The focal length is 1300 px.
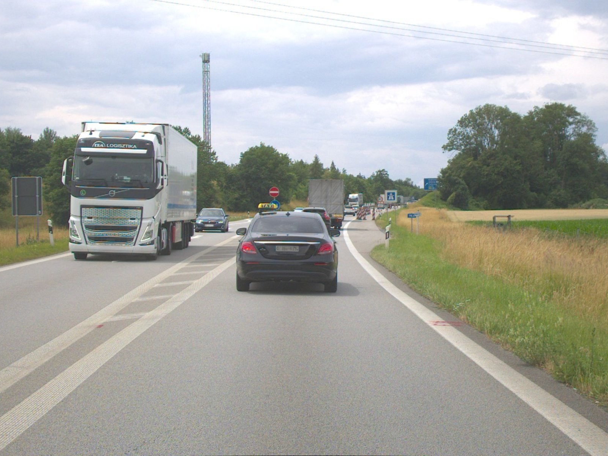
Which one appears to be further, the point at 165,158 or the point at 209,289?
the point at 165,158

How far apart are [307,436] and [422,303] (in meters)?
11.8

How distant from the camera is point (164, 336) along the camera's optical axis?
14967 millimetres

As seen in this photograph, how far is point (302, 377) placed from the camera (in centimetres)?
1137

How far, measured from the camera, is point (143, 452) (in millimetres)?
7921

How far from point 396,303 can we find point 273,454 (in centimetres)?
1241

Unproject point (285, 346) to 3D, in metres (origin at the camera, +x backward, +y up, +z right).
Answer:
(-13.88, -1.26, -0.19)

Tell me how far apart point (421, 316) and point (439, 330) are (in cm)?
203

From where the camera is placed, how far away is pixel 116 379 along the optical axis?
37.4 ft

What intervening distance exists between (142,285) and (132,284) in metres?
0.22

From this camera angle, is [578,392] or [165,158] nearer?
[578,392]

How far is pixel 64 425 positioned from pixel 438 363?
4.77m

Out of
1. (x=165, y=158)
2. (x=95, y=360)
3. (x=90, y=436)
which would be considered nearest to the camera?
(x=90, y=436)

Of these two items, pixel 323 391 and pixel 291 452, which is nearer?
pixel 291 452

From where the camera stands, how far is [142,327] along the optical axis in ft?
51.9

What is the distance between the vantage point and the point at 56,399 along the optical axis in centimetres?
1003

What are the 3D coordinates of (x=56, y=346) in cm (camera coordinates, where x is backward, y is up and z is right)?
(-1378, -125, -262)

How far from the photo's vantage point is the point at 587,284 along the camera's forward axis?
2383 centimetres

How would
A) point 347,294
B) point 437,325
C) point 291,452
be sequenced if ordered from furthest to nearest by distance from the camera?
point 347,294 → point 437,325 → point 291,452

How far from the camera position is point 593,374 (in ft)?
37.1

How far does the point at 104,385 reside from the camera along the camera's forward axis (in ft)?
35.4

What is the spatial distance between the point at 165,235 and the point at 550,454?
29.9 m

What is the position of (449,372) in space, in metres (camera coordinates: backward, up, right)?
(-11.88, -1.31, 1.33)
